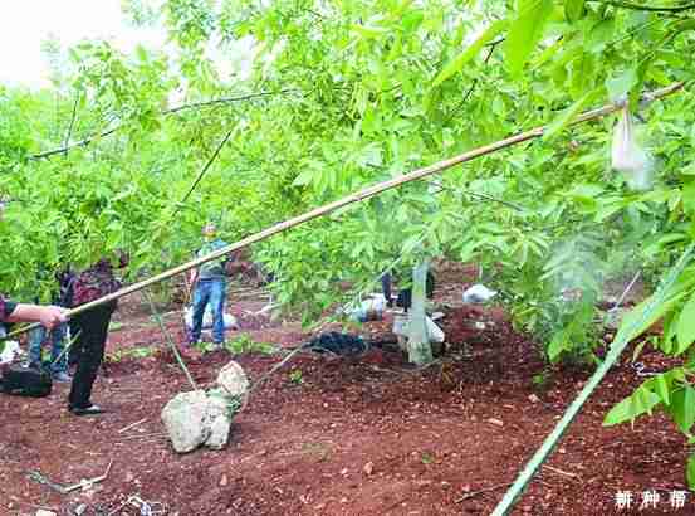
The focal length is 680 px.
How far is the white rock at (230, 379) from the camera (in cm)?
530.9
